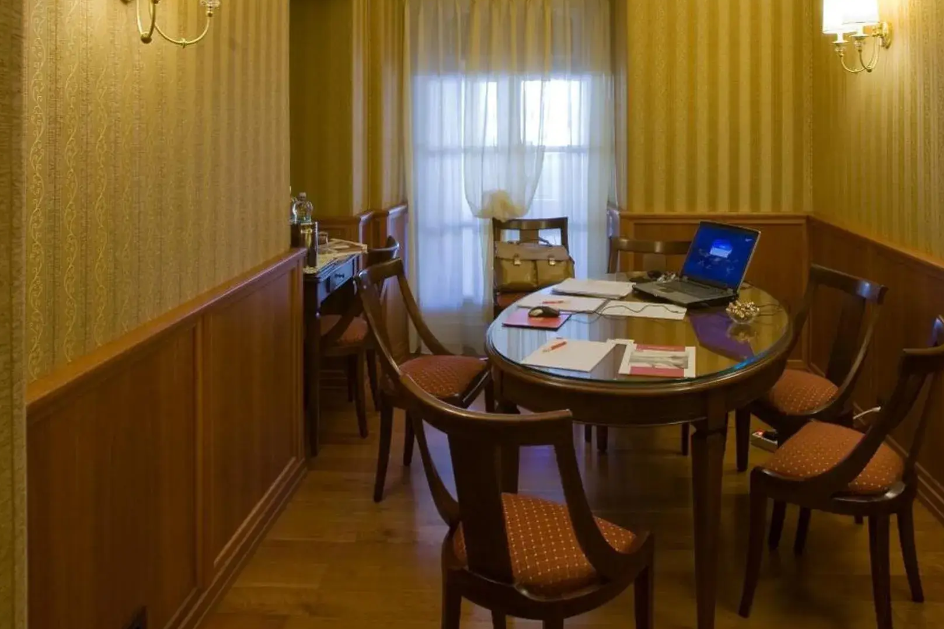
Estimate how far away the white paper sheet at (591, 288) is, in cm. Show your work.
Edges: (551, 287), (632, 290)
Real size ≈ 35.2 cm
Apparent size = √((632 - 551)² + (290 - 287)²) = 81 px
Focal length ≈ 800 px
Depth = focal length × real size / apparent size = 800 × 35.2 / 81 = 347.7 cm
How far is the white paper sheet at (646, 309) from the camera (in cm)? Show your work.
Edges: (600, 307), (686, 312)
Real size ≈ 33.1 cm
Apparent size = √((686 - 600)² + (312 - 307)²) = 86 px
Depth = focal length × real size / apparent size = 800 × 33.1 / 86 = 307.9 cm
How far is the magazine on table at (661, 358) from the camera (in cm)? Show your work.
Edges: (621, 359), (695, 363)
Real size ≈ 22.3 cm
Apparent size = √((695 - 621)² + (363 - 359)²) = 74 px
Depth = focal length × real size / apparent size = 800 × 22.3 / 74 = 241.1 cm
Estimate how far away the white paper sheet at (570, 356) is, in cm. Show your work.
Edges: (522, 360), (614, 363)
Real size ≈ 28.1 cm
Apparent size = √((614 - 522)² + (363 - 360)²) = 92 px
Depth = focal length × real size / apparent size = 800 × 28.1 / 92 = 244.3 cm
